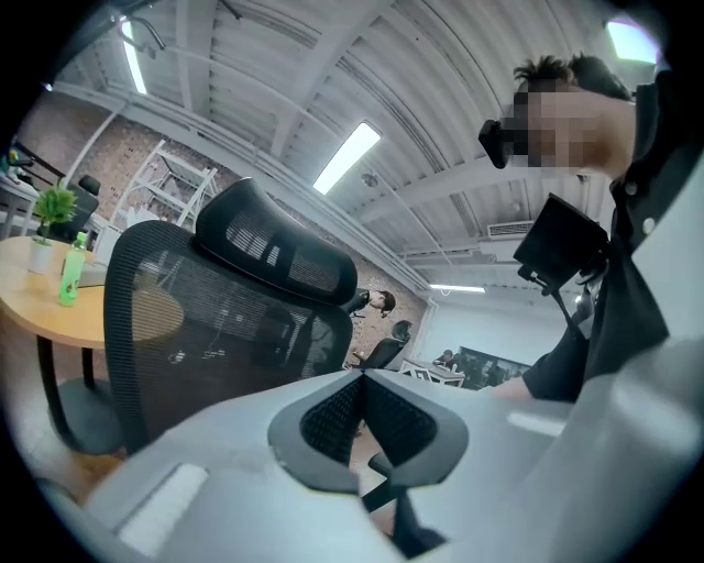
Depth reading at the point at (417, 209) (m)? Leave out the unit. 2.31
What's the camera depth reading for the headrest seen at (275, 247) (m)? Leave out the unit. 0.28
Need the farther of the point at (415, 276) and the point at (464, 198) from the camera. point at (415, 276)
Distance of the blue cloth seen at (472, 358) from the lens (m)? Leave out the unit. Not in this picture
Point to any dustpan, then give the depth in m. Not in view
